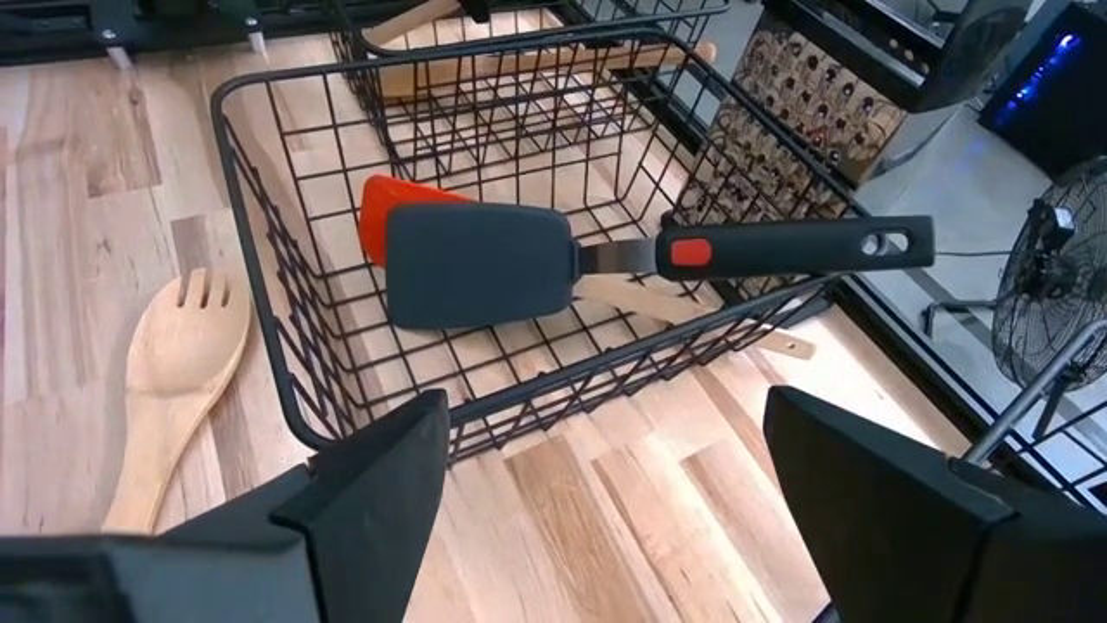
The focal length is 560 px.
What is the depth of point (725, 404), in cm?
35.3
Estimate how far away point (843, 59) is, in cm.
28.0
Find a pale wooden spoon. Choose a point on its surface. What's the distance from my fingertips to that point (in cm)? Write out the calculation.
Where the fingertips would meet: at (619, 405), depth ≈ 10.9 cm
Pale wooden spoon: at (194, 322), depth ≈ 33.0 cm
Ahead = object depth - fingertip depth = 33.0 - 10.9 = 22.1 cm
Right of the fingertips ≈ -23.2 cm
Down from the fingertips ≈ -1.1 cm
Distance = √(ahead² + right² + down²) = √(22.1² + (-23.2)² + (-1.1)²) = 32.1 cm
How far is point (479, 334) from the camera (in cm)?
35.7
